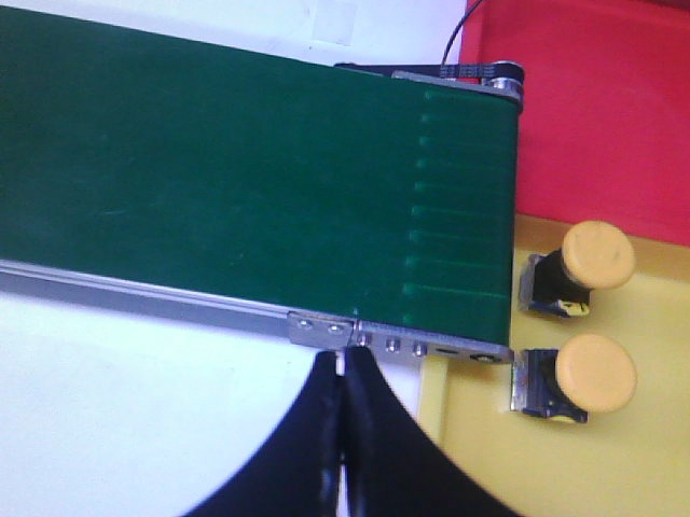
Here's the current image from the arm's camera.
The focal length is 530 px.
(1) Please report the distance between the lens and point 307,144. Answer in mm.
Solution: 289 mm
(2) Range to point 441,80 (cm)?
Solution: 31.2 cm
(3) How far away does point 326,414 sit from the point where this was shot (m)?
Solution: 0.086 m
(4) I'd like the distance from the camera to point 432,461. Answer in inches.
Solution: 2.9 in
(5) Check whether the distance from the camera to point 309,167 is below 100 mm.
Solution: no
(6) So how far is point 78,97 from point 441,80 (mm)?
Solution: 202 mm
